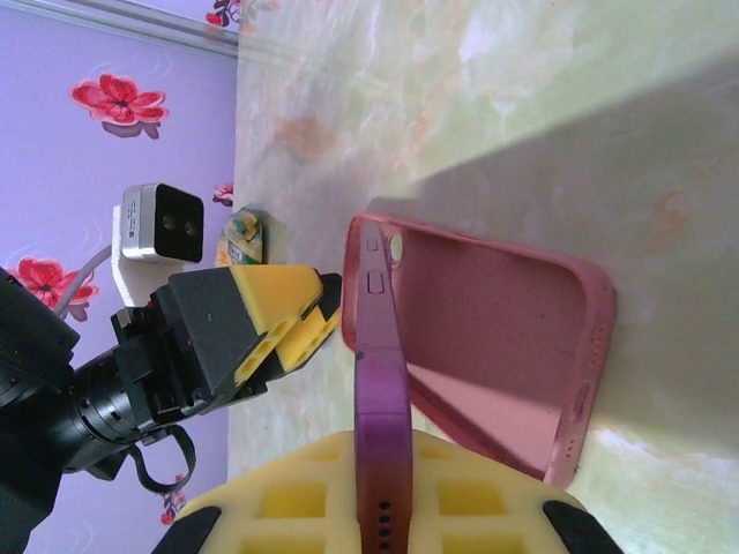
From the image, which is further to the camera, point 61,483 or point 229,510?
point 61,483

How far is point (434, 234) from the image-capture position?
0.187m

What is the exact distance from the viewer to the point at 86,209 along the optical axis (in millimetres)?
606

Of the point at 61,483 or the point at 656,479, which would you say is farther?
the point at 61,483

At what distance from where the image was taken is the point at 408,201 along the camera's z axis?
0.698ft

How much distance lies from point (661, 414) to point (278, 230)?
13.33 inches

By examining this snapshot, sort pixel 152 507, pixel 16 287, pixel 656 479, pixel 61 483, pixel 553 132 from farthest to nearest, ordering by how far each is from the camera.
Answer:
pixel 152 507
pixel 61 483
pixel 16 287
pixel 553 132
pixel 656 479

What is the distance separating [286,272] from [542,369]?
0.124 m

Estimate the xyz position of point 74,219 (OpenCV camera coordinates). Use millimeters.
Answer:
(-402, -78, 600)

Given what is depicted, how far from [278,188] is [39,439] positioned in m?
0.252

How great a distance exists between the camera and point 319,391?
30.3 centimetres

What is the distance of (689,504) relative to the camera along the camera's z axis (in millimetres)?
102

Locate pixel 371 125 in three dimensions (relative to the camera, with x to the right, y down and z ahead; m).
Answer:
(-0.001, -0.085, 0.250)

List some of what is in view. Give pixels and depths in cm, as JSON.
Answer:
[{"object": "phone", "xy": [375, 368], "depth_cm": 7.1}]

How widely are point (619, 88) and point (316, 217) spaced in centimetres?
22.5

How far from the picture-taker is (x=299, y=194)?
0.354 metres

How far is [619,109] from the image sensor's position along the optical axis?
0.120 meters

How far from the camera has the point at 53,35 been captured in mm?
596
